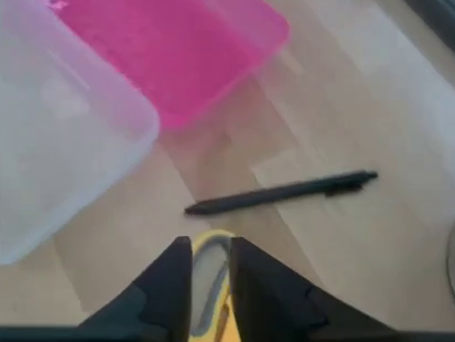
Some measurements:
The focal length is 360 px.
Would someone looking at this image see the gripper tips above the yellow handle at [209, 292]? Yes.
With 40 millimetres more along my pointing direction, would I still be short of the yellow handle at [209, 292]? yes
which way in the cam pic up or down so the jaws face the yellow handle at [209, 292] Down from the camera's view.
